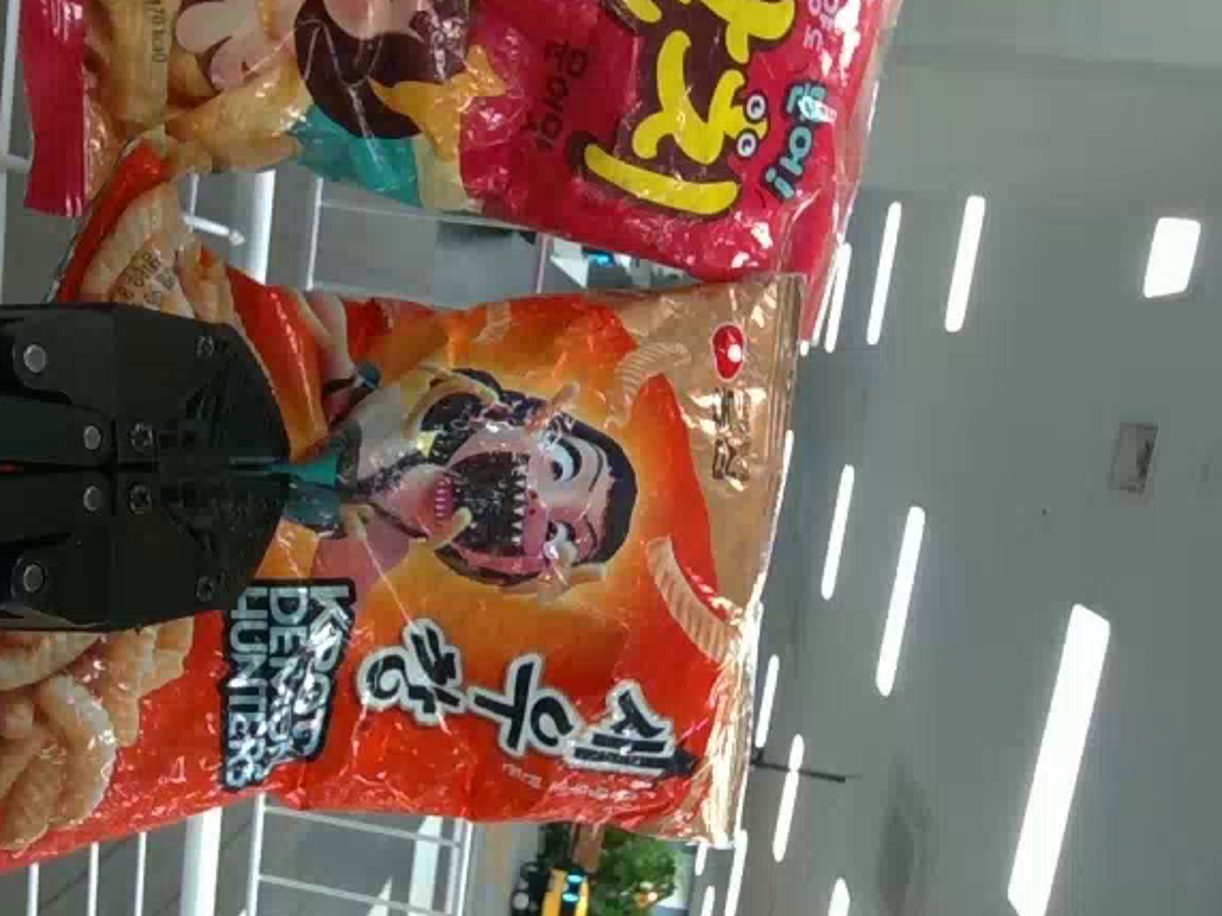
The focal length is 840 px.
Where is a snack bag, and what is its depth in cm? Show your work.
Pixel: (668, 110)
Opposite edges: (35, 120), (867, 120)
Span in pixels = 867 - 35 = 832 px
Actual span ≈ 21.1 cm
Depth = focal length × actual span / span in pixels = 840 × 21.1 / 832 = 21.3 cm
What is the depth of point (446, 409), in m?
0.190
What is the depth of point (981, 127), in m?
1.435
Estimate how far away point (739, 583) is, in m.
0.220
